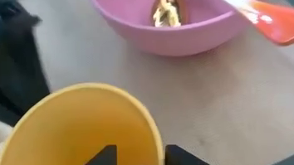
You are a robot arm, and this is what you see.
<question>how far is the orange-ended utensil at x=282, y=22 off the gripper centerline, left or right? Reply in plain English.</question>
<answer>The off-center distance of the orange-ended utensil at x=282, y=22 from the gripper centerline is 6.8 cm right.</answer>
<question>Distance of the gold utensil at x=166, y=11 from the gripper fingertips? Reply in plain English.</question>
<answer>The separation between the fingertips and the gold utensil at x=166, y=11 measures 17.9 cm.</answer>
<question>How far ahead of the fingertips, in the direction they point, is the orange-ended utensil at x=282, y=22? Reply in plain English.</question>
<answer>Measured along the approach axis, the fingertips are short of the orange-ended utensil at x=282, y=22 by 3.8 cm.</answer>
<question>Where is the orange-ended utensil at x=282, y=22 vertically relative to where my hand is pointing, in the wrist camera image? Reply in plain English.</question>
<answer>On the wrist cam picture, the orange-ended utensil at x=282, y=22 is away from where the fingers aim, vertically, by 5.2 cm up.</answer>
